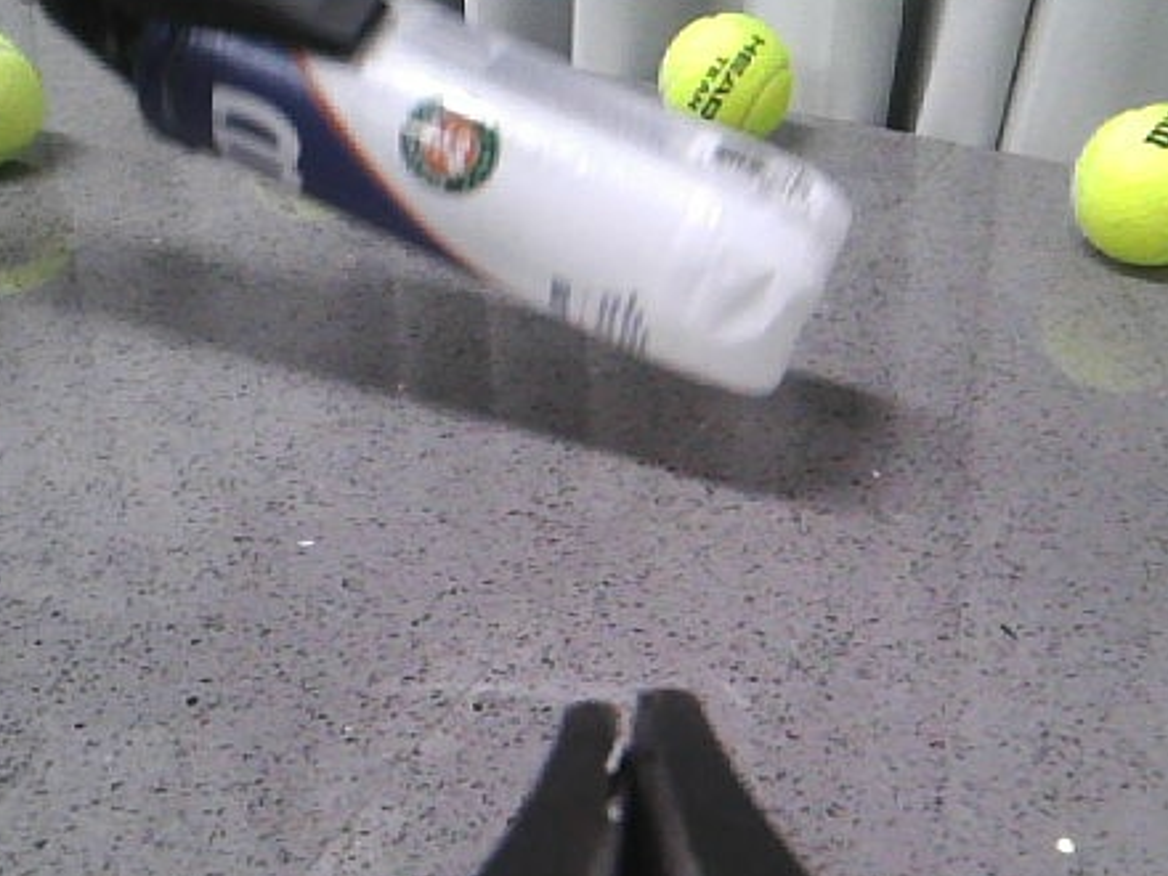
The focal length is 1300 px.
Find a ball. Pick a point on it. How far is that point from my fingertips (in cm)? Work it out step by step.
Where the fingertips would meet: pixel (662, 798), depth: about 11.7 cm
Ball: pixel (1158, 176), depth: about 53.6 cm
Forward = object depth - fingertip depth = 53.6 - 11.7 = 41.9 cm
Right of the fingertips: about 21.3 cm
Down from the fingertips: about -13.9 cm
Distance = sqrt(forward^2 + right^2 + down^2) = sqrt(41.9^2 + 21.3^2 + (-13.9)^2) = 49.0 cm
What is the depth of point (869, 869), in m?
0.31
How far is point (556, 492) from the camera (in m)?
0.43
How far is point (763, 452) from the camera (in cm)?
45.0
